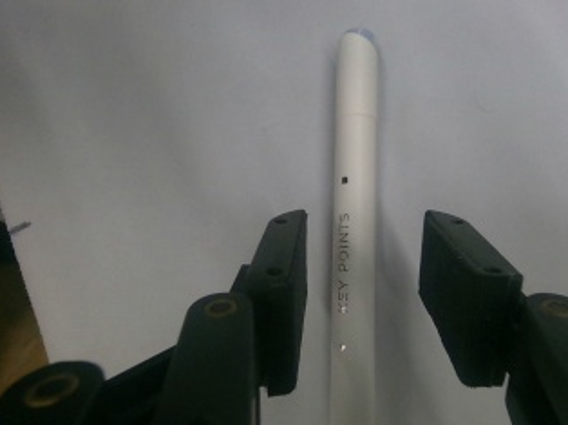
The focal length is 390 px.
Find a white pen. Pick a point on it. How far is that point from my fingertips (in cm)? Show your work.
Where the fingertips would meet: at (352, 239), depth ≈ 11.2 cm
White pen: at (355, 181), depth ≈ 11.8 cm
Ahead = object depth - fingertip depth = 11.8 - 11.2 = 0.6 cm
Right of the fingertips ≈ 0.1 cm
Down from the fingertips ≈ -1.7 cm
Straight-line distance = √(ahead² + right² + down²) = √(0.6² + 0.1² + (-1.7)²) = 1.8 cm
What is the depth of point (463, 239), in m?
0.077
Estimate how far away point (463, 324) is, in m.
0.069
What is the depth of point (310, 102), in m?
0.133
